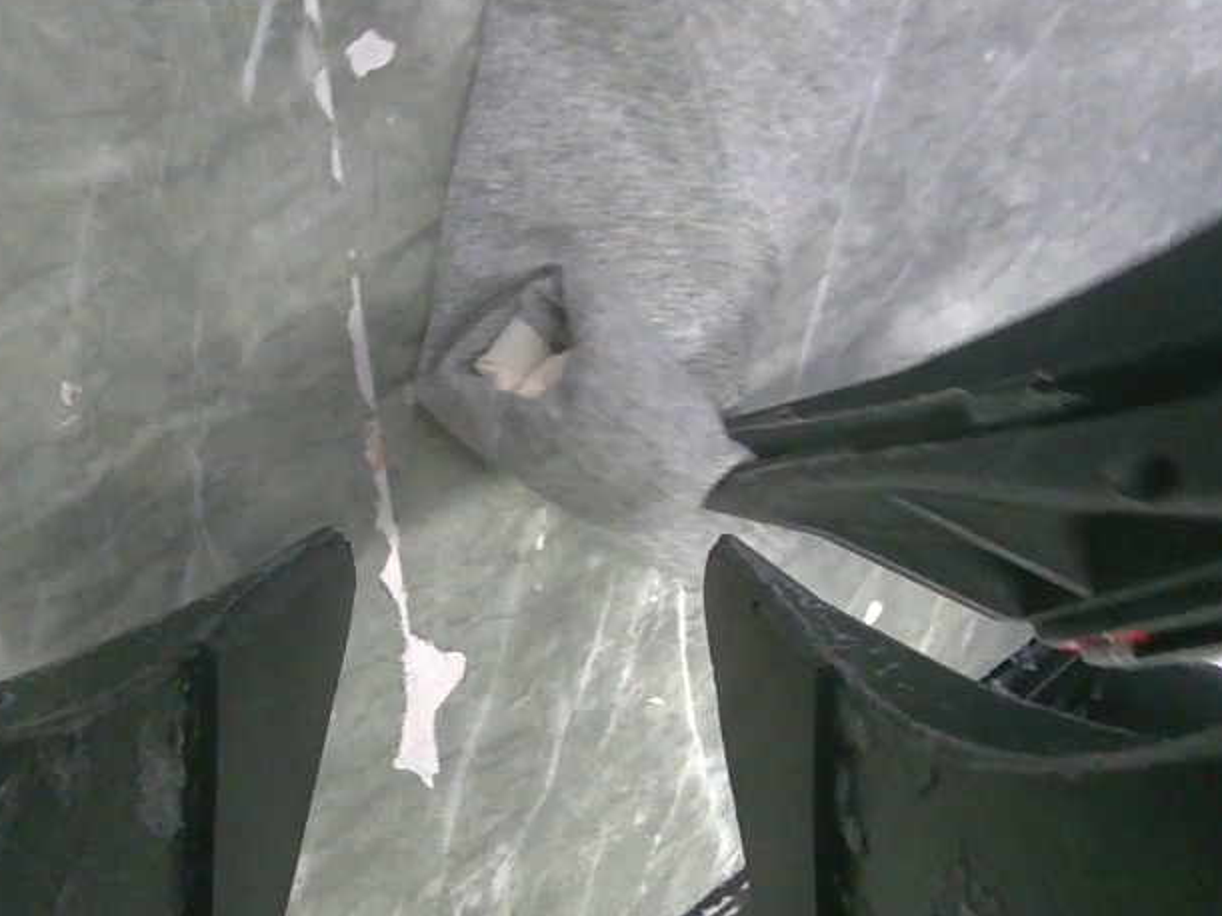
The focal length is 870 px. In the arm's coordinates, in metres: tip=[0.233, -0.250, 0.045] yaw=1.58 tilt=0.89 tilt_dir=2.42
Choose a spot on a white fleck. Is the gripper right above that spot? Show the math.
White fleck: pixel (371, 53)
Spot straight below the gripper: (423, 494)
Error right in the image ≈ -0.009 m
Error up in the image ≈ 0.081 m
Image right, in the arm's axes = (cos(yaw), sin(yaw)) = (cos(1.58), sin(1.58)) = (-0.009, 1.000)
Image up, in the arm's axes = (-sin(yaw), cos(yaw)) = (-1.000, -0.009)
Move = error right · image right + error up · image up = -0.009 · (-0.009, 1.000) + 0.081 · (-1.000, -0.009) = (-0.081, -0.010) m
Goal = tip + move = (0.233, -0.250) + (-0.081, -0.010) = (0.152, -0.260) m
Distance to move = √((-0.081)² + (-0.010)²) = 0.082 m
Lined up (within 0.02 m)? 0.082 ≥ 0.02, so no
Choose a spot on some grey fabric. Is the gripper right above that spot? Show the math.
Grey fabric: pixel (647, 149)
Spot straight below the gripper: (423, 494)
Error right in the image ≈ 0.055 m
Error up in the image ≈ 0.069 m
Image right, in the arm's axes = (cos(yaw), sin(yaw)) = (cos(1.58), sin(1.58)) = (-0.009, 1.000)
Image up, in the arm's axes = (-sin(yaw), cos(yaw)) = (-1.000, -0.009)
Move = error right · image right + error up · image up = 0.055 · (-0.009, 1.000) + 0.069 · (-1.000, -0.009) = (-0.069, 0.054) m
Goal = tip + move = (0.233, -0.250) + (-0.069, 0.054) = (0.164, -0.196) m
Distance to move = √((-0.069)² + 0.054²) = 0.088 m
Lined up (within 0.02 m)? 0.088 ≥ 0.02, so no
